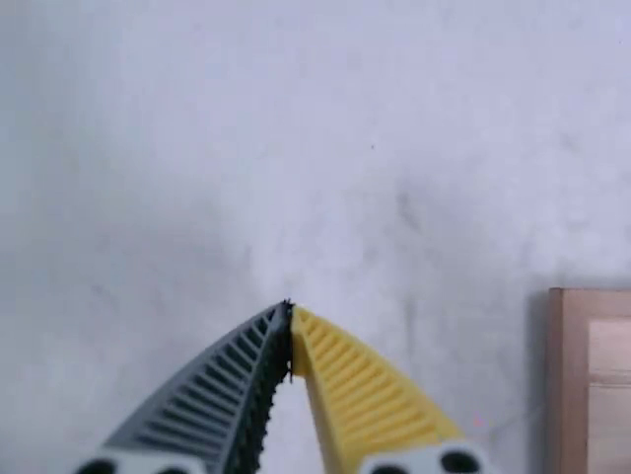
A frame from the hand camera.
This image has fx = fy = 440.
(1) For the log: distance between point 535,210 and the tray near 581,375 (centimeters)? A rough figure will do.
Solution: approximately 6 centimeters
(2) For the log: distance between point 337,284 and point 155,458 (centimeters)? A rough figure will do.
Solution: approximately 10 centimeters
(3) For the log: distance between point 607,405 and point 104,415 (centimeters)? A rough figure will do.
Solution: approximately 19 centimeters
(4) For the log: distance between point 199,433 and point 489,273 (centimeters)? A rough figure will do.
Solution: approximately 13 centimeters
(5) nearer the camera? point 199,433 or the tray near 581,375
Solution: point 199,433
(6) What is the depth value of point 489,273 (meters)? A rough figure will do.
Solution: approximately 0.17 meters
